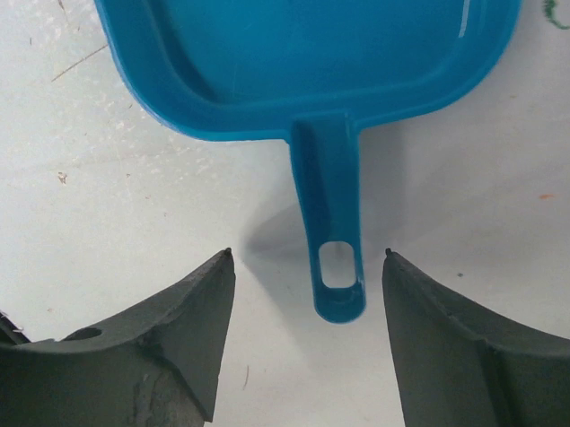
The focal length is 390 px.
What's the forward offset of the dustpan @ [305, 54] from the fingertips along the tool axis in centimetres?
4
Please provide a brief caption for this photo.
Gripper approaching a blue handle
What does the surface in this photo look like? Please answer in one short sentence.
It is a pale grey, smooth-looking surface with small bits of debris scattered on it.
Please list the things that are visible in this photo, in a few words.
Blue dustpan-like object, scattered scraps, two dark gripper fingers
